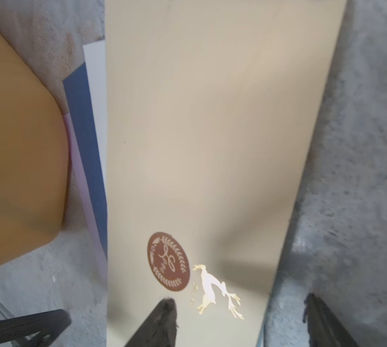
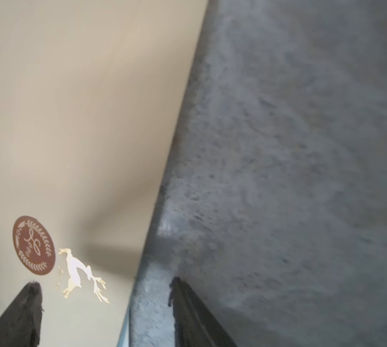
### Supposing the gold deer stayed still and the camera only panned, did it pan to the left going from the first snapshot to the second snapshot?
no

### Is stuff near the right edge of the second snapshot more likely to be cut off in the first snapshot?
yes

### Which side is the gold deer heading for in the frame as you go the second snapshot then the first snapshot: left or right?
right

